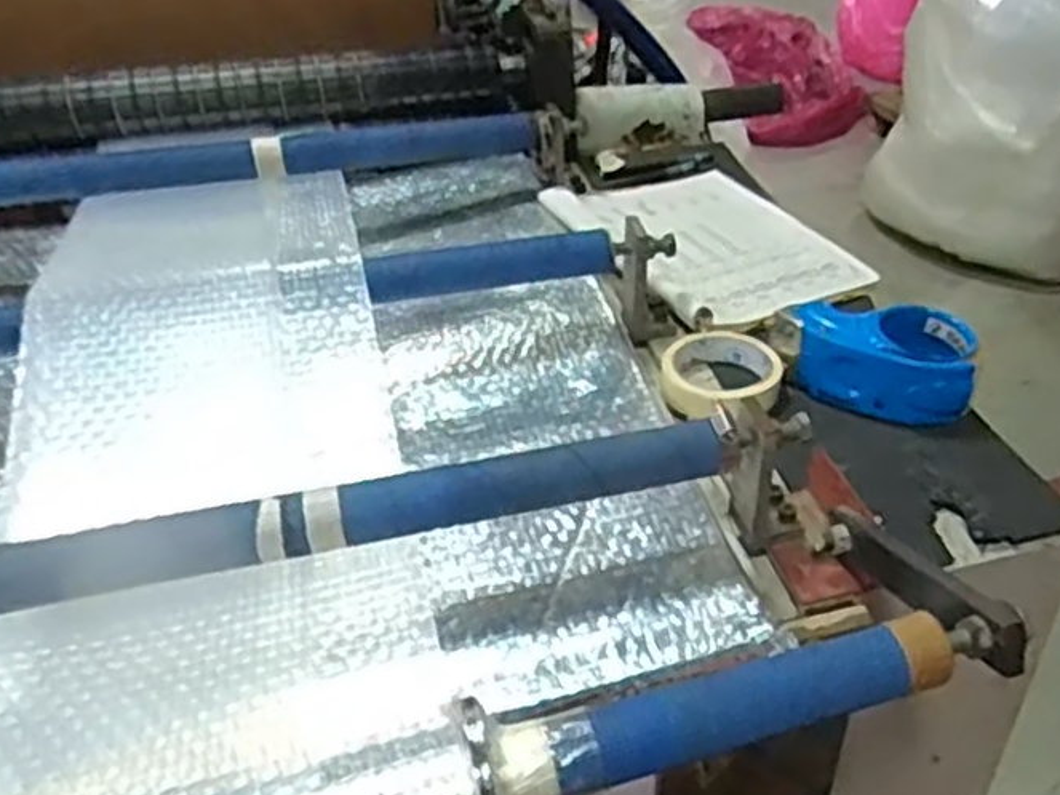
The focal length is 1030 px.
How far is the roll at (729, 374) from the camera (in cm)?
82.9
